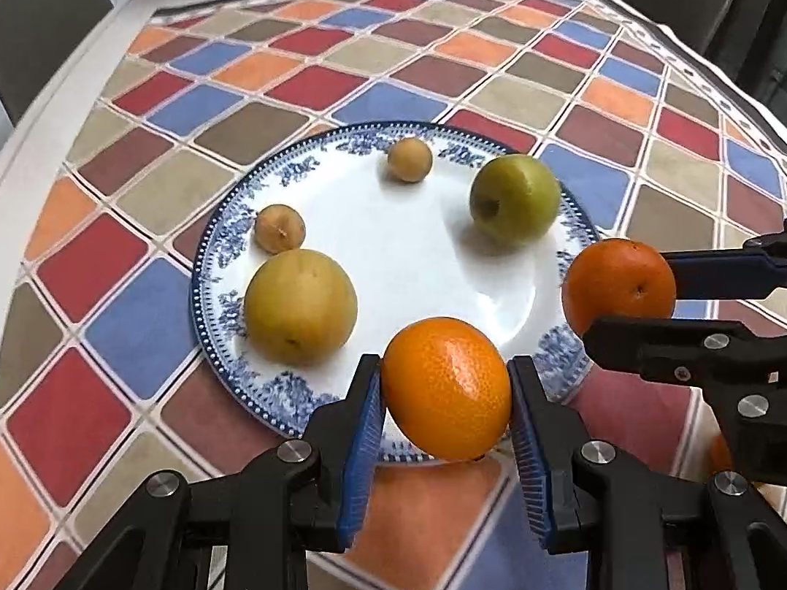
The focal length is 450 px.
- After rotating the frame by 180°, which direction from the yellow pear, left or right, would you look to find the green apple?
(A) left (B) right
- (A)
- To push the green apple off the nearer of the photo's left and right edges, which side of it do I poke, right or left?
(A) right (B) left
- (B)
- Which way, right or left, would the yellow pear travel in the picture if someone kicked it straight at the orange at pixel (447, 387)?
(A) left (B) right
- (B)
- Turn the image upside down: which of the green apple or the orange at pixel (447, 387) would now appear lower?
(A) the orange (B) the green apple
- (B)
